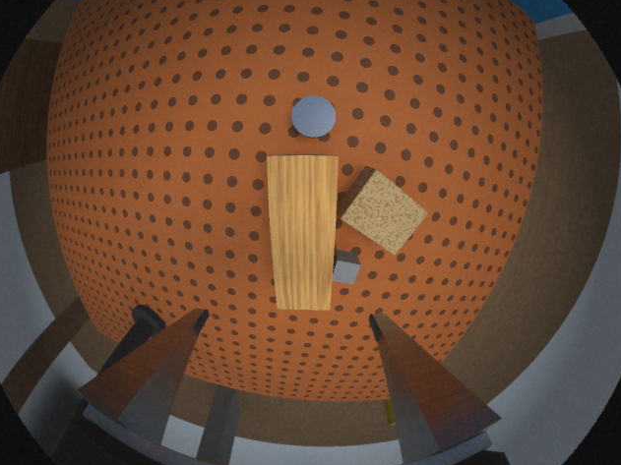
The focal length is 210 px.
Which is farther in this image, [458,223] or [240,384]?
[240,384]

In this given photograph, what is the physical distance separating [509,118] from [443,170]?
17.1 cm

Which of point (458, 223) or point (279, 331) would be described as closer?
point (458, 223)

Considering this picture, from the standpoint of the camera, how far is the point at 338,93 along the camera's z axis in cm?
20.7

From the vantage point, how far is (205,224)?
0.270 metres

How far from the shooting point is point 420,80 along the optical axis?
19.3 cm

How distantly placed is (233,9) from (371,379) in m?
0.738

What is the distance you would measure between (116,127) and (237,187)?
245 millimetres

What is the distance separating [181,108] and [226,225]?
172 millimetres

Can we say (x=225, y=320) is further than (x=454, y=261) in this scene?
Yes

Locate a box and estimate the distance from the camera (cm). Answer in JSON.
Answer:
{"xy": [380, 210], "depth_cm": 21.3}

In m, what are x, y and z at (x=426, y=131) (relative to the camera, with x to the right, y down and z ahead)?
(0.145, -0.126, 0.219)

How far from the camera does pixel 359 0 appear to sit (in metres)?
0.150

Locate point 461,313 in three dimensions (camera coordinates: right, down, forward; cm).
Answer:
(30.2, 16.2, 33.4)

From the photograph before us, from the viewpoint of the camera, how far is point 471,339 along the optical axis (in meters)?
1.269

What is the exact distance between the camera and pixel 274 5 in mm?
156

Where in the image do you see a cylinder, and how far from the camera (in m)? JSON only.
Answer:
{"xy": [313, 116], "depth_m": 0.199}

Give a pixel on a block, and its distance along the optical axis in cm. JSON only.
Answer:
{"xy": [302, 228], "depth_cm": 19.7}

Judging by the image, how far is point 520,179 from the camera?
0.230m

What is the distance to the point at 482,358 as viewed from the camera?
143.2 centimetres
